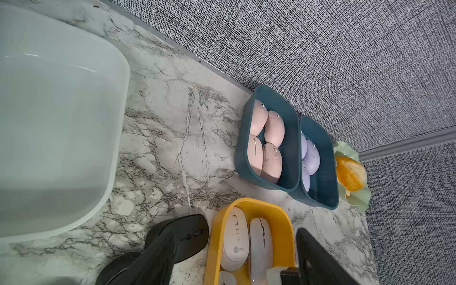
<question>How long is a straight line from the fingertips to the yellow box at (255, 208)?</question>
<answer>Approx. 233 mm</answer>
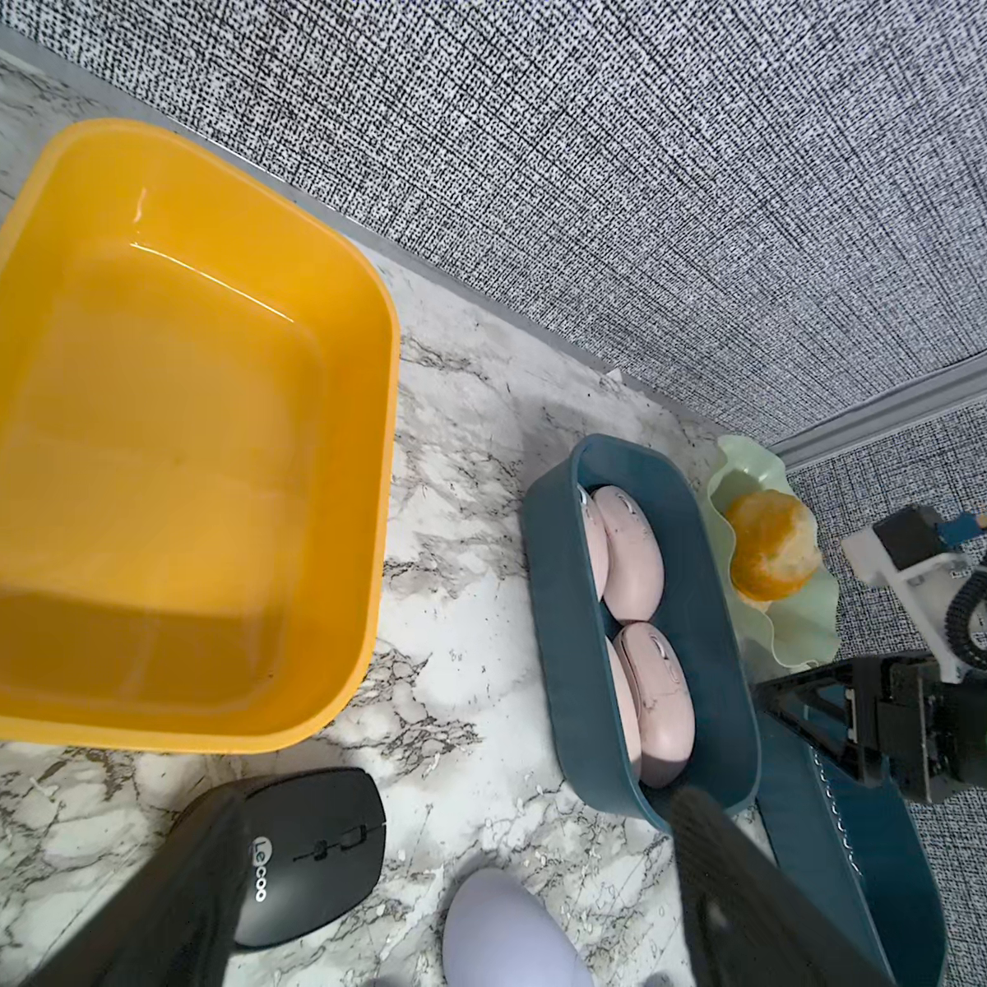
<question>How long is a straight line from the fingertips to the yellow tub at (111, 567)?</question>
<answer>Approx. 202 mm</answer>
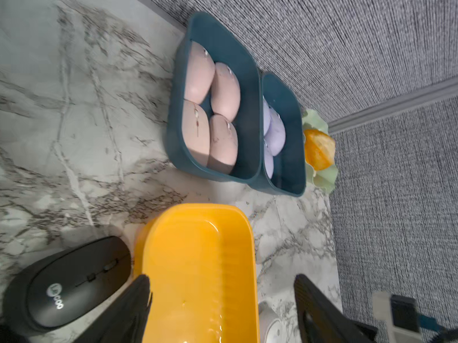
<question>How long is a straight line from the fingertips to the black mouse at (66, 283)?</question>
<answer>Approx. 157 mm</answer>
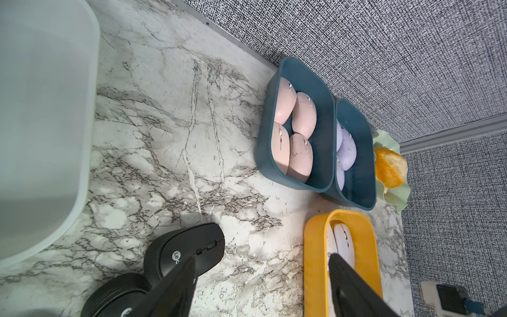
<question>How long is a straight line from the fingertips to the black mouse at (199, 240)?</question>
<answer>Approx. 158 mm</answer>
